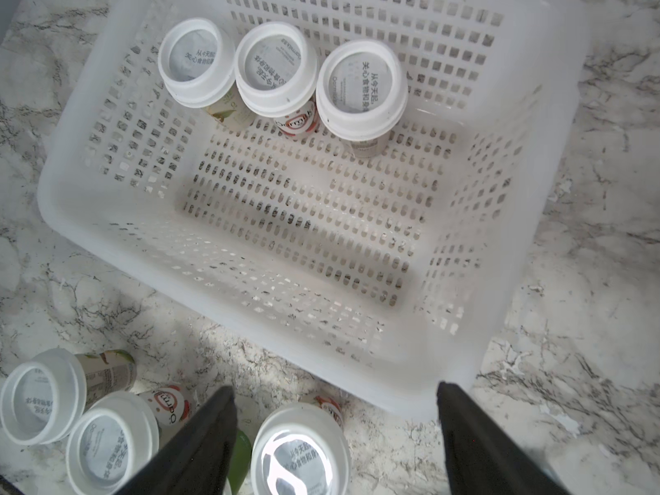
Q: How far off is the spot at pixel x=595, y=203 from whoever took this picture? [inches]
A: 10
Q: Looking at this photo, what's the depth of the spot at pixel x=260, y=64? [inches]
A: 9
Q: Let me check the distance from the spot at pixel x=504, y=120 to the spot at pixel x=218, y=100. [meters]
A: 0.24
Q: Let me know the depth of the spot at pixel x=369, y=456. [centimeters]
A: 26
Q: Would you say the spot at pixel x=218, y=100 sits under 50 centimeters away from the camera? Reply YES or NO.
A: YES
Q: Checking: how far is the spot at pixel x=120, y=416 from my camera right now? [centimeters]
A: 22
